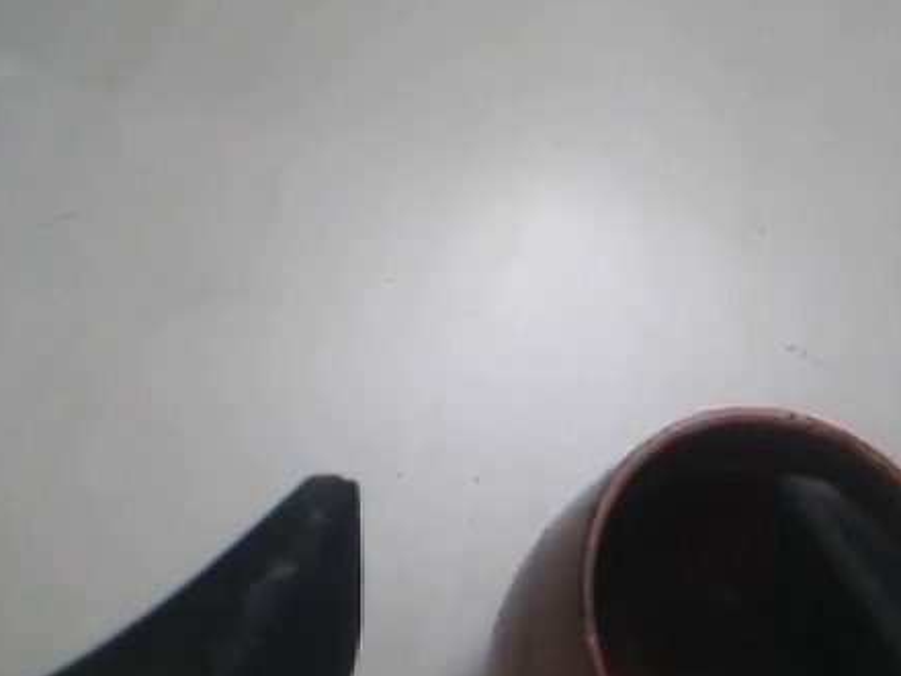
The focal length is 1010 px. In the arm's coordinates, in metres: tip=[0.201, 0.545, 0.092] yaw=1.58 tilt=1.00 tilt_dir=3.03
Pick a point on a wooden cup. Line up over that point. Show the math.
Wooden cup: at (560, 650)
Spot straight below the gripper: (504, 669)
Offset right in the picture ≈ 0.006 m
Offset up in the picture ≈ -0.001 m
Picture right, in the arm's axes = (cos(yaw), sin(yaw)) = (cos(1.58), sin(1.58)) = (-0.009, 1.000)
Picture up, in the arm's axes = (-sin(yaw), cos(yaw)) = (-1.000, -0.009)
Move = offset right · picture right + offset up · picture up = 0.006 · (-0.009, 1.000) + (-0.001) · (-1.000, -0.009) = (0.001, 0.006) m
Goal = tip + move = (0.201, 0.545) + (0.001, 0.006) = (0.202, 0.551) m
Length of the move = √(0.001² + 0.006²) = 0.006 m
Lined up to begin with (within 0.02 m)? 0.006 < 0.02, so yes
